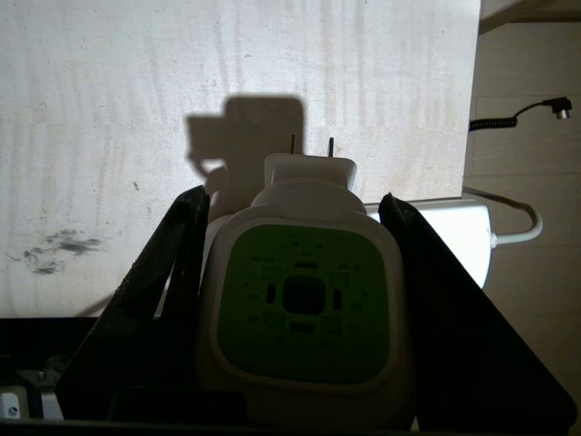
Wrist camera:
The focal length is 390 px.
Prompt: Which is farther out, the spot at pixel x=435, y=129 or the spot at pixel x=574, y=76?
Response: The spot at pixel x=574, y=76.

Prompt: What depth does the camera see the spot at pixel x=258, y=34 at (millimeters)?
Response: About 225 mm.

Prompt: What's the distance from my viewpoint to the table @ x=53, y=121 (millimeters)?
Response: About 217 mm.

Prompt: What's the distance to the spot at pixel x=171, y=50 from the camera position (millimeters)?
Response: About 220 mm.

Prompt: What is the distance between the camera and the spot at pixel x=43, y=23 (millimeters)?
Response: About 208 mm.

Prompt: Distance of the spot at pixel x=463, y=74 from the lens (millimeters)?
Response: About 243 mm.

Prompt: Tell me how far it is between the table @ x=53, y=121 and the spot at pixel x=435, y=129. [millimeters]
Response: About 229 mm.

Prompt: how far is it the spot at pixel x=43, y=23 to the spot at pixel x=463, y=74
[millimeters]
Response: About 246 mm.

